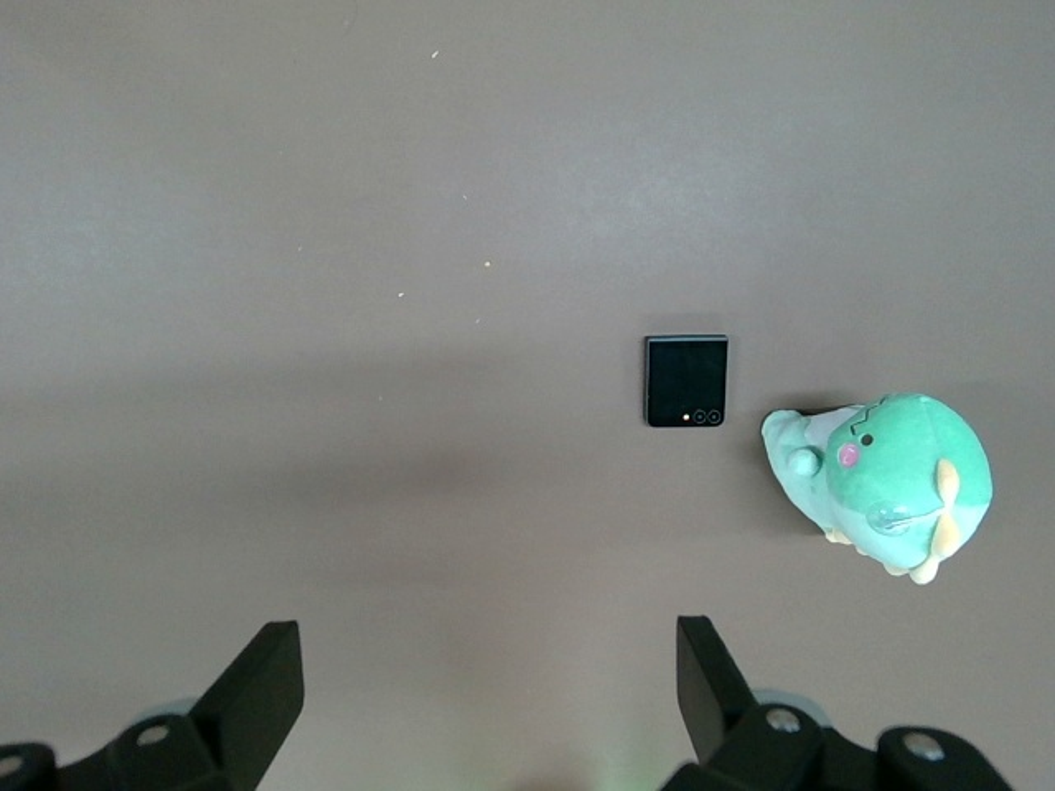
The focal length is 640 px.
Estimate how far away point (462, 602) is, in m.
0.637
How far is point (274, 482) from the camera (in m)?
0.617
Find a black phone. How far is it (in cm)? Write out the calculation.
Pixel: (686, 366)
Endpoints: (686, 335), (686, 425)
Size in the image = 425 - 335 = 90 px
True size ≈ 8.3 cm
Distance from the camera = focal length · true size / size in the image = 640 · 8.3 / 90 = 59.0 cm
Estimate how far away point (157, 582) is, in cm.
64.0
